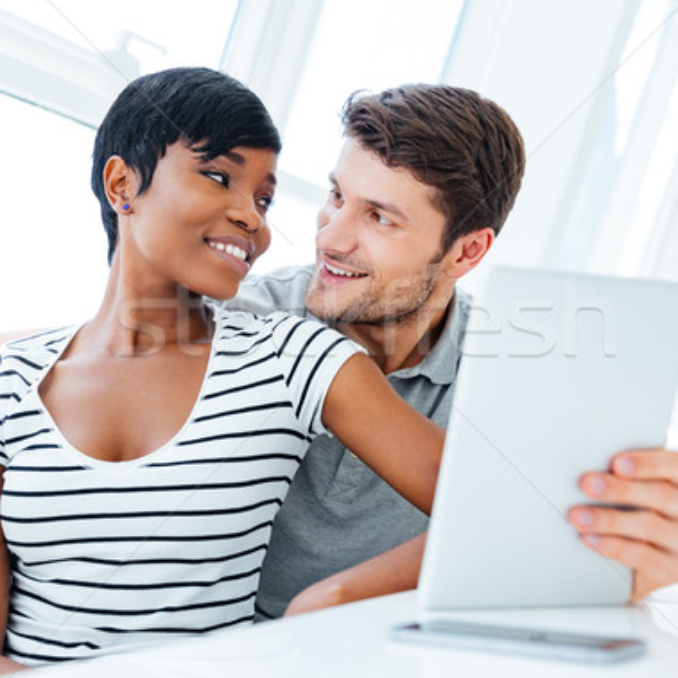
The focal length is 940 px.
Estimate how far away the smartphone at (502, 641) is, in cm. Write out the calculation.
Edge pixels: (392, 629), (643, 654)
Physical size across the line of sight ≈ 15.1 cm
Apparent size = √((643 - 392)² + (654 - 629)²) = 252 px
Depth = focal length · physical size / apparent size = 940 · 15.1 / 252 = 56.3 cm
